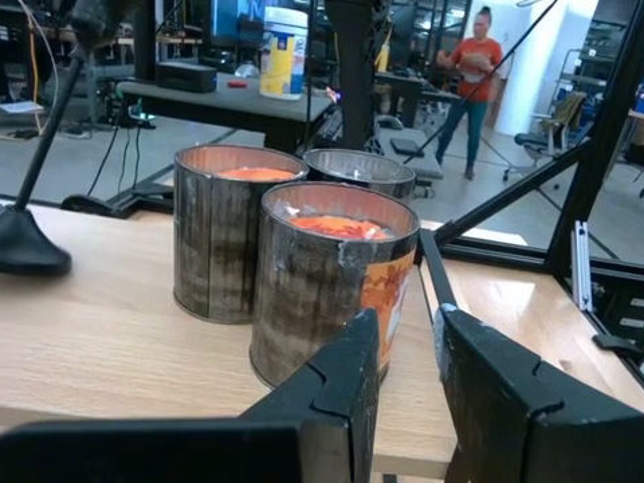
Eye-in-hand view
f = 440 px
Input: Please report the distance between the lens and the point at (x=472, y=442).
Output: 7.9 cm
Input: Please report the distance between the lens and the point at (x=102, y=326).
Output: 24.0 cm
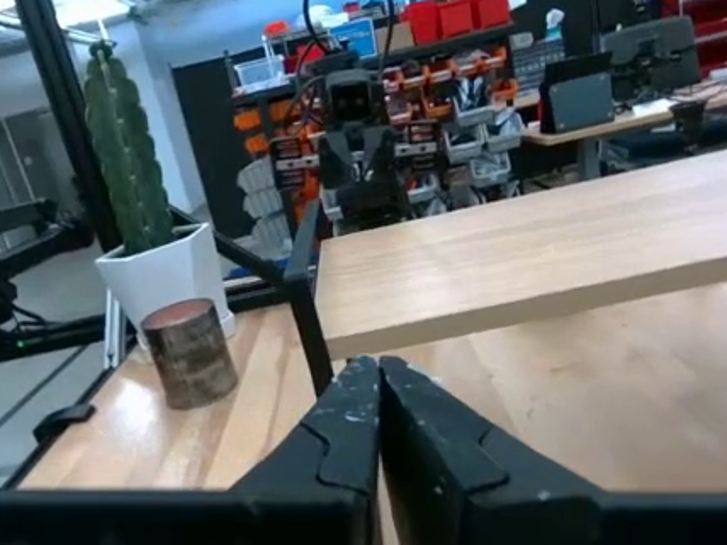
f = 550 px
Input: Please report the distance between the lens and the point at (x=456, y=357).
Output: 52.0 cm
Input: Please report the distance between the lens and the point at (x=21, y=126).
Output: 451.0 cm
